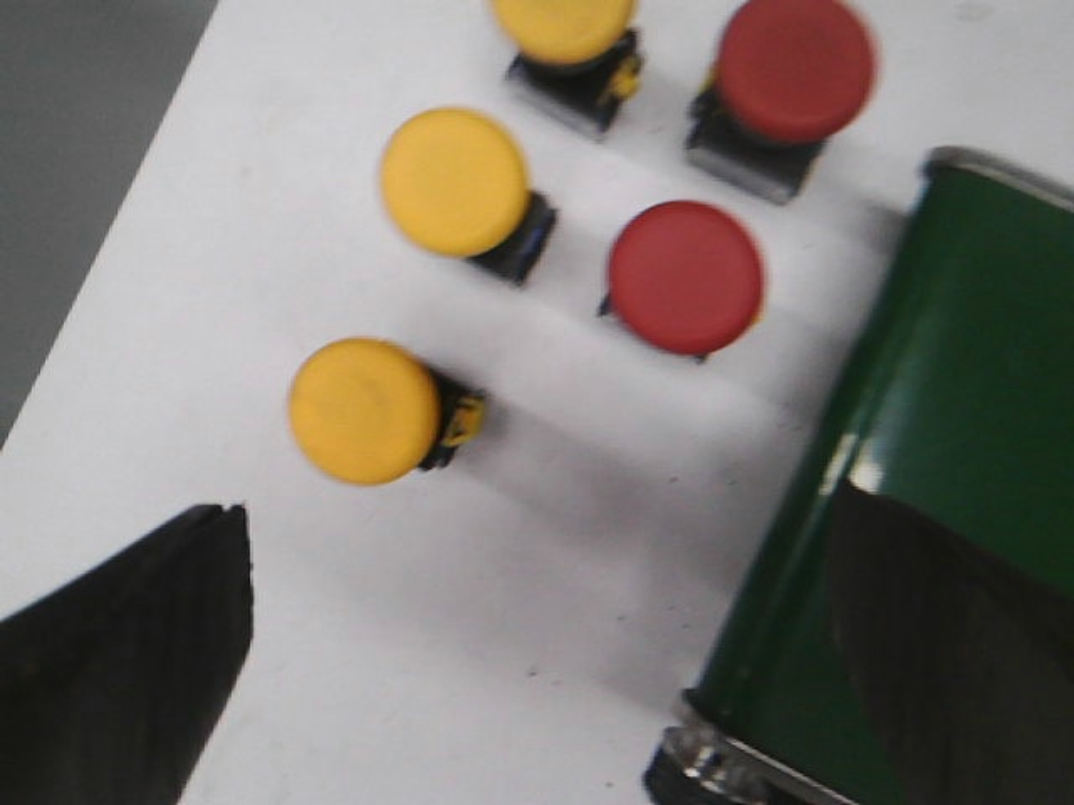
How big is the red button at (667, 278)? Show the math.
True size ≈ 3.6 cm
Edges: (609, 278), (762, 278)
Size in the image = 762 - 609 = 153 px
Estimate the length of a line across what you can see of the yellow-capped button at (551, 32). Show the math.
True size ≈ 2.9 cm
Edges: (507, 32), (623, 32)
Size in the image = 623 - 507 = 116 px
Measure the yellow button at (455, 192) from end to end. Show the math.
True size ≈ 3.7 cm
Edges: (455, 108), (455, 255)
Size in the image = 255 - 108 = 147 px
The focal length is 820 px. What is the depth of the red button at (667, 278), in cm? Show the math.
Distance from the camera = focal length * true size / size in the image = 820 * 3.6 / 153 = 19.3 cm
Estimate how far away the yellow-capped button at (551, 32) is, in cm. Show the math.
Distance from the camera = focal length * true size / size in the image = 820 * 2.9 / 116 = 20.5 cm
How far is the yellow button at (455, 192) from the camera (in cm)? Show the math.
Distance from the camera = focal length * true size / size in the image = 820 * 3.7 / 147 = 20.6 cm
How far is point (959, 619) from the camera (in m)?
0.079
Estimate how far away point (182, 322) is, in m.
0.287
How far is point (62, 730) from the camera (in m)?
0.064
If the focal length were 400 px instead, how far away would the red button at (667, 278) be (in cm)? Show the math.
Distance from the camera = focal length * true size / size in the image = 400 * 3.6 / 153 = 9.4 cm
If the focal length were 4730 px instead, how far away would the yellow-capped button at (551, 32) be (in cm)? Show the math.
Distance from the camera = focal length * true size / size in the image = 4730 * 2.9 / 116 = 118.2 cm
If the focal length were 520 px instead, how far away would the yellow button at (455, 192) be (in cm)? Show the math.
Distance from the camera = focal length * true size / size in the image = 520 * 3.7 / 147 = 13.1 cm
